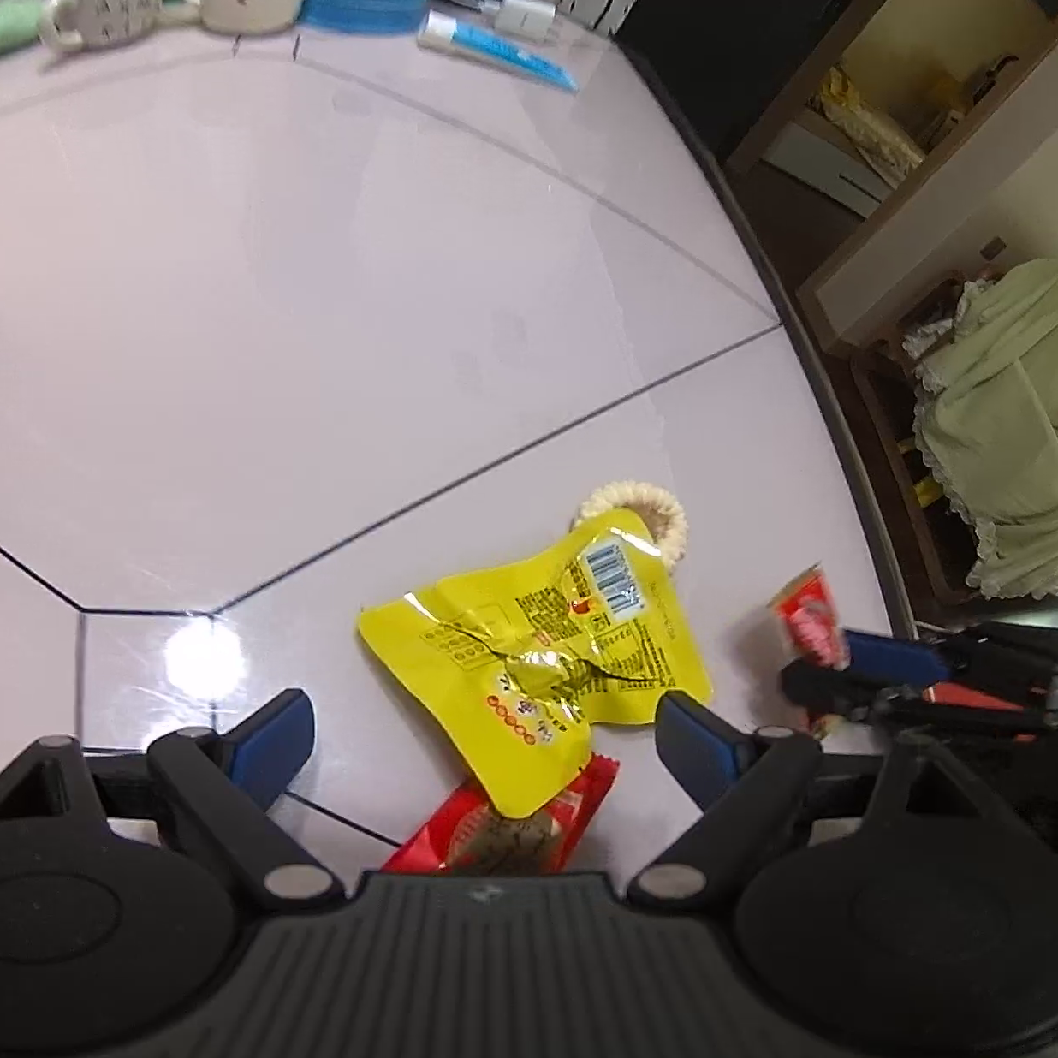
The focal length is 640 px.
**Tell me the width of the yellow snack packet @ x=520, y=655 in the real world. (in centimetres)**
7.2 centimetres

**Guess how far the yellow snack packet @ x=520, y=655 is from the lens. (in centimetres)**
20.1 centimetres

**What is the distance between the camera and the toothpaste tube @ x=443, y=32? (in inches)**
14.9 inches

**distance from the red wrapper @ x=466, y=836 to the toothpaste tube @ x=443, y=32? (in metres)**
0.526 metres

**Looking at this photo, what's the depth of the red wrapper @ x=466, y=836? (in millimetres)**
174 millimetres

